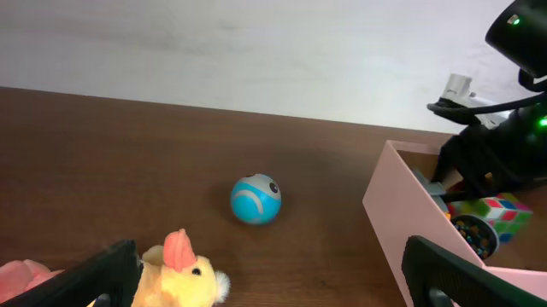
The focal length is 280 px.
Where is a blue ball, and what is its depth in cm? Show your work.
Position in the image: (255, 199)
Opposite edges: (231, 199), (280, 199)
Size in pixels = 280 − 231 = 49 px
Actual size ≈ 5.5 cm
Distance = focal length × actual size / size in pixels = 280 × 5.5 / 49 = 31.4 cm
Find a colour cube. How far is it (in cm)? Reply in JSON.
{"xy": [504, 212], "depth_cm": 32.5}
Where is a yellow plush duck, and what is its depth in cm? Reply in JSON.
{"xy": [181, 282], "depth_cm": 20.7}
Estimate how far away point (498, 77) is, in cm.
61.6
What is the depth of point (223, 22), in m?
0.526
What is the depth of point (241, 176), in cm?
41.1
